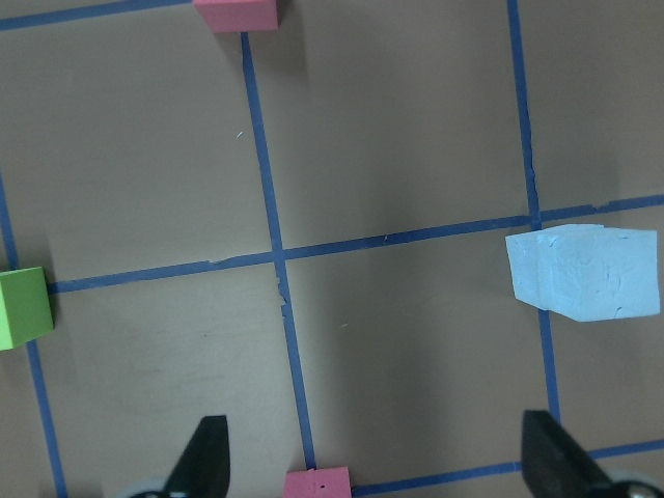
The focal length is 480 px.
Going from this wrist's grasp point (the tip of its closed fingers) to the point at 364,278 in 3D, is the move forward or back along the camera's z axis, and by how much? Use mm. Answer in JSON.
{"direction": "forward", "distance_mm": 285}

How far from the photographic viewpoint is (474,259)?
0.45 meters

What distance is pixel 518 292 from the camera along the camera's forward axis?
442mm

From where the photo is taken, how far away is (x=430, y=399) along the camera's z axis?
0.46 meters

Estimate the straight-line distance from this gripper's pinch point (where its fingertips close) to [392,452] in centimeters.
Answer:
33.1

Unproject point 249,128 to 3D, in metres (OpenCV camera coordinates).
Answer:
(-0.077, -0.111, 0.433)

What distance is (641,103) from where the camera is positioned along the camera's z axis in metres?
0.44

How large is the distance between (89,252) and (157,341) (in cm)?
10.2

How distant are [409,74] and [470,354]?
0.26 meters

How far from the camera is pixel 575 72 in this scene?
0.44 metres

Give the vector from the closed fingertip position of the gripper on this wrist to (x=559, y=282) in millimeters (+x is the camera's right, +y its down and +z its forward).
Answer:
(157, -34, 202)

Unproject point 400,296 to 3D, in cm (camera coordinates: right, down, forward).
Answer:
(6.2, 4.2, 44.8)

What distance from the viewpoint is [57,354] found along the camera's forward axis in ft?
1.46

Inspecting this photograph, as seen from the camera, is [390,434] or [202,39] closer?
[202,39]

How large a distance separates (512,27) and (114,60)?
35.5 centimetres

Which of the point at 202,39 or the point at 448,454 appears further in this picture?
the point at 448,454

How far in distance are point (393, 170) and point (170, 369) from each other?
0.28 metres

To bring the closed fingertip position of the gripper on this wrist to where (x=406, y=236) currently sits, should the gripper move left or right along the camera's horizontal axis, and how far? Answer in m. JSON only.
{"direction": "right", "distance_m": 0.053}

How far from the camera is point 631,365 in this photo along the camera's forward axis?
0.46 metres

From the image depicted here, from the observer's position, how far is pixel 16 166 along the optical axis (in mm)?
430

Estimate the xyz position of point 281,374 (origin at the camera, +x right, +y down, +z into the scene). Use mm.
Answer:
(-50, 115, 451)

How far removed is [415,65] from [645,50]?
8.32 inches

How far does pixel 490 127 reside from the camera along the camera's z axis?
1.438ft

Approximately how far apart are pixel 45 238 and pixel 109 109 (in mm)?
130
